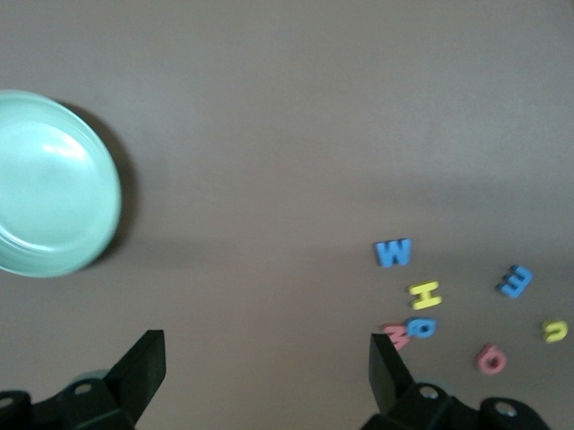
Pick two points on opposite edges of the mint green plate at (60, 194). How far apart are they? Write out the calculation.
Real span: about 18.6 cm
Edges: (60, 105), (60, 274)
Span in pixels = 274 - 105 = 169 px
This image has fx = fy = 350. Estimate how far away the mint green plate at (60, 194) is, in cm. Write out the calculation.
Distance = focal length * real span / span in pixels = 350 * 18.6 / 169 = 38.5 cm
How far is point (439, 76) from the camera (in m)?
0.38
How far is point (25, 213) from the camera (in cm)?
39.7
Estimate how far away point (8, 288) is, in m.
0.42
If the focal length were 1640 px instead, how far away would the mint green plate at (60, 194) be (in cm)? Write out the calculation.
Distance = focal length * real span / span in pixels = 1640 * 18.6 / 169 = 180.5 cm
